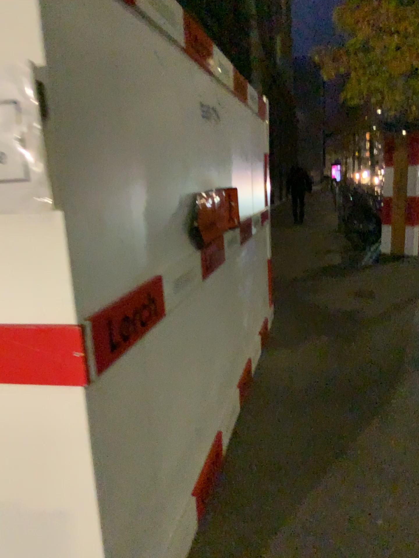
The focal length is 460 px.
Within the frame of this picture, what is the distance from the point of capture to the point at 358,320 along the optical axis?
4562 millimetres

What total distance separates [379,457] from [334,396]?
2.17 feet

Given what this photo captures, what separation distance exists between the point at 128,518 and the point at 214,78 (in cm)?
208

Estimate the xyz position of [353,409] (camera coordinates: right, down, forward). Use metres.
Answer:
(0.90, 0.85, 2.86)

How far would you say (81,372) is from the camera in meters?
1.12

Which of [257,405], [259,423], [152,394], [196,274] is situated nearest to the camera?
[152,394]

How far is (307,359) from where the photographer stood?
370 centimetres

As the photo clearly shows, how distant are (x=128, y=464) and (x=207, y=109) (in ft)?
5.57

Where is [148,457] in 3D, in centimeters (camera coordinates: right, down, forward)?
(-20, 61, 151)

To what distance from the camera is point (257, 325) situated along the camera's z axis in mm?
4531

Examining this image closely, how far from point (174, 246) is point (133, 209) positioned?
1.47ft

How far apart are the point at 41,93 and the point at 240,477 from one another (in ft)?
6.39

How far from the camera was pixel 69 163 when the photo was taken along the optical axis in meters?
1.04

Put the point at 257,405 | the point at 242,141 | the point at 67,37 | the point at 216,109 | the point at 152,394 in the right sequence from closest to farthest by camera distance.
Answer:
the point at 67,37 < the point at 152,394 < the point at 216,109 < the point at 257,405 < the point at 242,141

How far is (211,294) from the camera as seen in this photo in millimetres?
2484

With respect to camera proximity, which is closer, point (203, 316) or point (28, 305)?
point (28, 305)

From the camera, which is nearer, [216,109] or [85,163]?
[85,163]

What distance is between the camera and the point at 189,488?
1.87m

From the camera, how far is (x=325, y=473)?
89.3 inches

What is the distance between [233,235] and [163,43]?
5.51ft

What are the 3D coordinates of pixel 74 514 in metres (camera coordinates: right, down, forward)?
(-0.34, 0.62, 1.18)

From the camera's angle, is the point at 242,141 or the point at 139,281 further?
the point at 242,141

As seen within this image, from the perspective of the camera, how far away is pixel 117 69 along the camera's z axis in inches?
51.2
